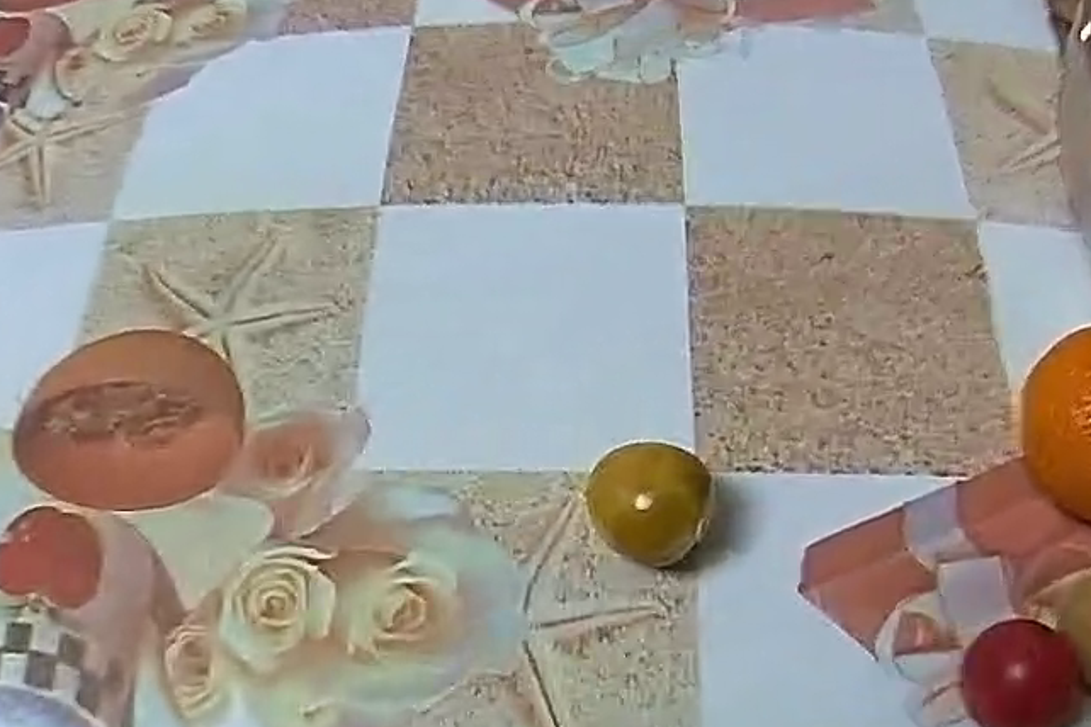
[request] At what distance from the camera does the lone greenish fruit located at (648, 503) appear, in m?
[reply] Somewhere near 0.174 m.
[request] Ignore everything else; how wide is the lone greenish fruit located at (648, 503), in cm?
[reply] It's about 2.2 cm across.
